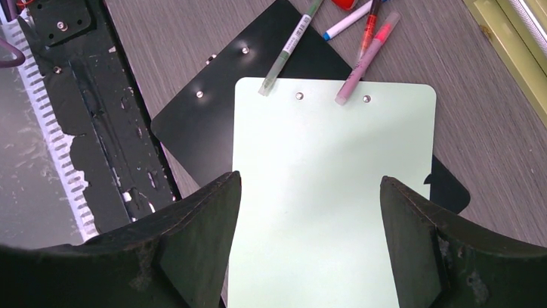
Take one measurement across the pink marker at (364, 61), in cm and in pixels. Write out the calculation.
Physical span ≈ 12.0 cm
Endpoints: (338, 103), (397, 13)
Span in pixels = √((397 - 338)² + (103 - 13)²) = 108 px
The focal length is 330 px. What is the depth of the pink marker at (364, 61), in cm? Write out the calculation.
Depth = focal length · physical span / span in pixels = 330 · 12.0 / 108 = 36.7 cm
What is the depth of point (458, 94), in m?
0.355
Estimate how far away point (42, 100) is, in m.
0.399
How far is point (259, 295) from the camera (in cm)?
37.0
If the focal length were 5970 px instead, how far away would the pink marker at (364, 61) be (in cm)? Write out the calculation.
Depth = focal length · physical span / span in pixels = 5970 · 12.0 / 108 = 663.3 cm
